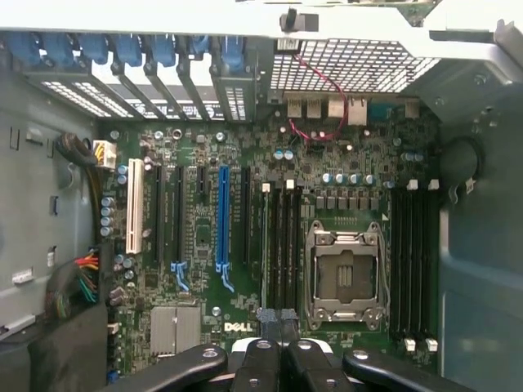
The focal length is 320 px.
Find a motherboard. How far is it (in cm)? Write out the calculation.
Position in the image: (258, 216)
Edges: (114, 241), (428, 236)
Apparent span = sqrt((428 - 114)^2 + (241 - 236)^2) = 314 px
Actual span: about 29.8 cm
Distance = focal length * actual span / apparent span = 320 * 29.8 / 314 = 30.4 cm
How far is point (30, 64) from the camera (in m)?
0.195
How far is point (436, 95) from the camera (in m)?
0.245
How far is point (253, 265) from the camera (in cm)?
30.5
